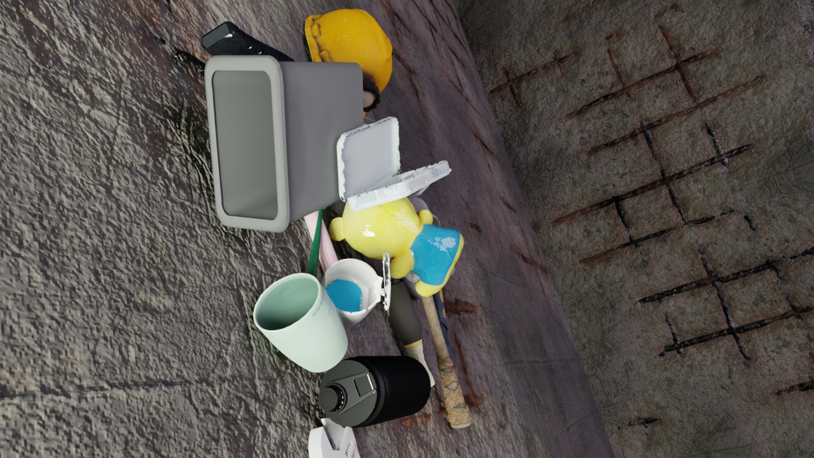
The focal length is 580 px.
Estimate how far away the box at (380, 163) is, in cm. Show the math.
Edges: (339, 196), (447, 161)
Actual size across the view ~ 16.0 cm
Size in the image = sqrt((447 - 339)**2 + (196 - 161)**2) = 114 px
Distance = focal length * actual size / size in the image = 580 * 16.0 / 114 = 81.4 cm
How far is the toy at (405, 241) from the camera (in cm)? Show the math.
Edges: (345, 205), (451, 275)
Actual size across the view ~ 20.4 cm
Size in the image = sqrt((451 - 345)**2 + (275 - 205)**2) = 127 px
Distance = focal length * actual size / size in the image = 580 * 20.4 / 127 = 93.2 cm
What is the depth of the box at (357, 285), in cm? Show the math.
Edges: (351, 258), (351, 325)
Actual size across the view ~ 8.6 cm
Size in the image = 325 - 258 = 67 px
Distance = focal length * actual size / size in the image = 580 * 8.6 / 67 = 74.4 cm
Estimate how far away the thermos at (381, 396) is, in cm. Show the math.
Edges: (318, 394), (430, 391)
Actual size across the view ~ 14.6 cm
Size in the image = sqrt((430 - 318)**2 + (394 - 391)**2) = 112 px
Distance = focal length * actual size / size in the image = 580 * 14.6 / 112 = 75.6 cm
